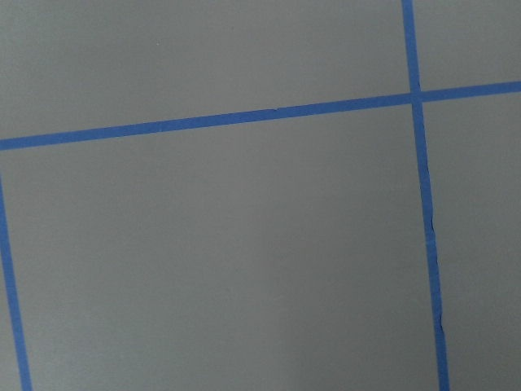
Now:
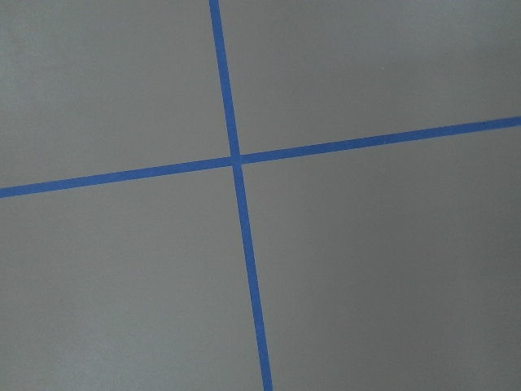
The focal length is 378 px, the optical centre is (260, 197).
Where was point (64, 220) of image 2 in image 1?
out of view
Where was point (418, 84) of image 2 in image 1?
[202, 64]
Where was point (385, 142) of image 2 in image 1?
[165, 129]
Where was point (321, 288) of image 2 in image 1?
[91, 293]
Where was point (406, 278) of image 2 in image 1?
[188, 284]
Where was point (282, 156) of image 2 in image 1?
[48, 143]
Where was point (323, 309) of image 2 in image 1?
[94, 317]
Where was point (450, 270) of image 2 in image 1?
[238, 277]
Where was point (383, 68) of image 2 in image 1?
[163, 44]
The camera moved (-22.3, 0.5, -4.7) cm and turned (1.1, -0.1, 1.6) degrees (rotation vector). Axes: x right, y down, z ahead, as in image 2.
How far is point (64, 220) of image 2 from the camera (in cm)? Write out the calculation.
Same point in image 1: out of view, so can't triangulate
Estimated depth ≈ 40.2 cm
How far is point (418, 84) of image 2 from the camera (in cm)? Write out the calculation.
Same point in image 1: (202, 64)
Lens distortion: small
With the camera's turn undone = (202, 64) rotated by (-1.1, 0.1, -1.6) degrees = (199, 74)
Parallax in x = 199 - 418 = -219 px
Pixels from centre = 199 - 260 = -61 px
Depth = (focal length * move right - pixels from centre * move ahead) / parallax = (378 * (-22.3) - (-61) * (-4.7)) / (-219) = (-8429.4 - 286.7) / (-219) = -8716.1 / (-219) = 39.8 cm
